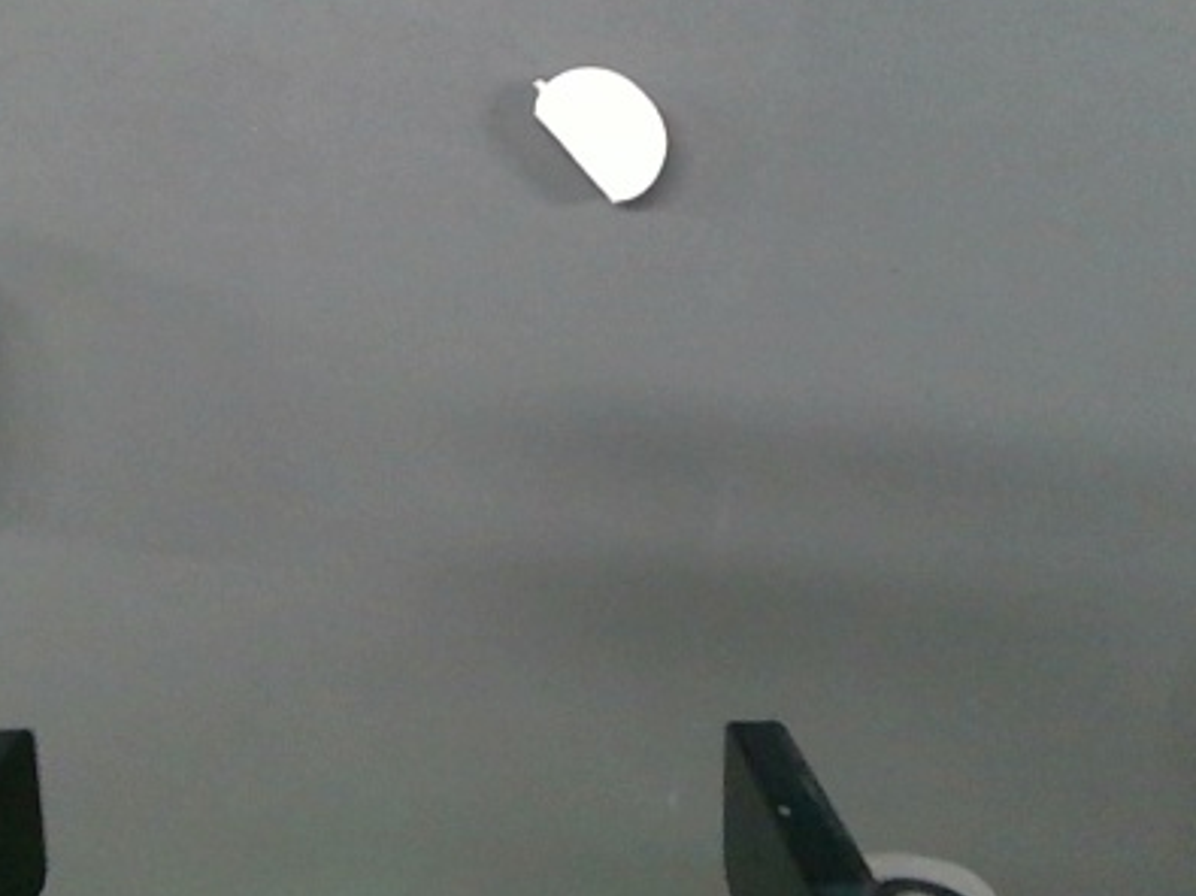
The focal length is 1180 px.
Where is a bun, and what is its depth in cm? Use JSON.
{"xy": [604, 137], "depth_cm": 53.3}
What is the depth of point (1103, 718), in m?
0.594
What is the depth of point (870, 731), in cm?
60.5
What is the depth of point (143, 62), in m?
0.553
